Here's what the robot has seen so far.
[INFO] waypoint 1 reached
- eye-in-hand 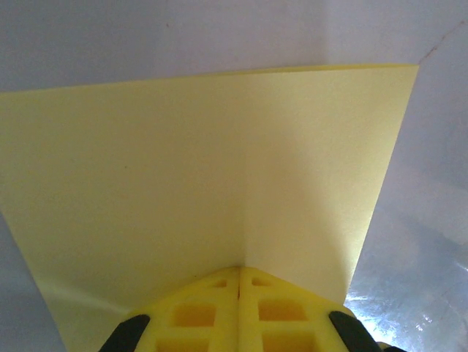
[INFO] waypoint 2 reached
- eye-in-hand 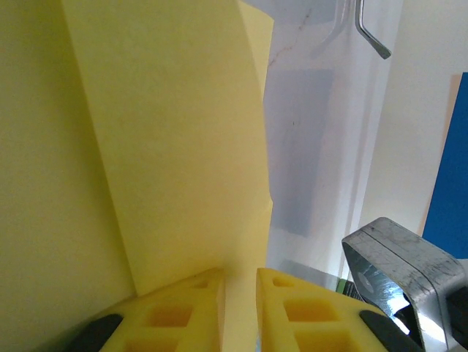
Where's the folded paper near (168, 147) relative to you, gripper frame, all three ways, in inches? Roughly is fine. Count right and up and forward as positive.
(-1, +2, +0)
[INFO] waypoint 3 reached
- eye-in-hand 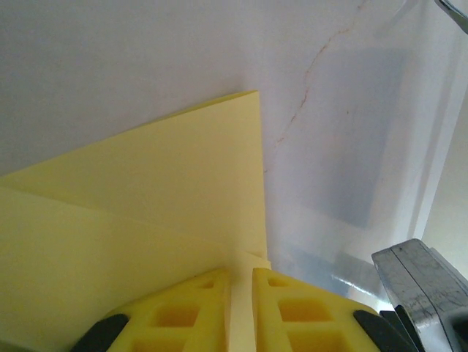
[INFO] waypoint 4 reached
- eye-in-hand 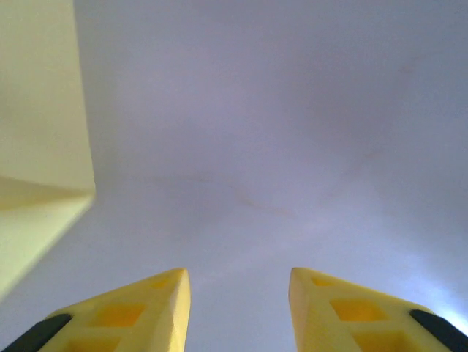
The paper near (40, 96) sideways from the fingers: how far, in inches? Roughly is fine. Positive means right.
-3
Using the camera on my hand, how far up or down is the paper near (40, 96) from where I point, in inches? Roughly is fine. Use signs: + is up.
+2
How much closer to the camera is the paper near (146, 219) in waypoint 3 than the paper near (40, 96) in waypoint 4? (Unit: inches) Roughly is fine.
2
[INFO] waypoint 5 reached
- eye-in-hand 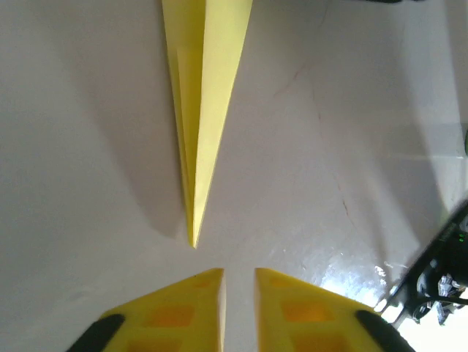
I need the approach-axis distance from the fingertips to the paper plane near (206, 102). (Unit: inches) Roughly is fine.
3
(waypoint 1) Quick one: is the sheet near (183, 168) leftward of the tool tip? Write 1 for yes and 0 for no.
1
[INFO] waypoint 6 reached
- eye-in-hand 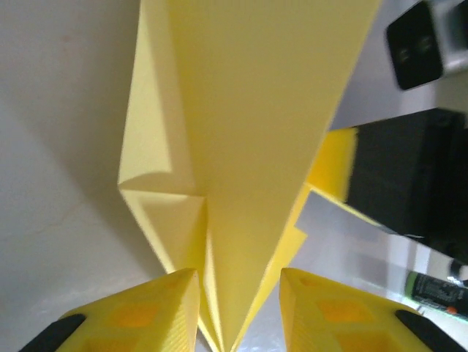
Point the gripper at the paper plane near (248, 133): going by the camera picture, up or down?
up
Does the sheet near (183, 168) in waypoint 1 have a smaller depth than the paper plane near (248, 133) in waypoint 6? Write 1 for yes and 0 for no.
1
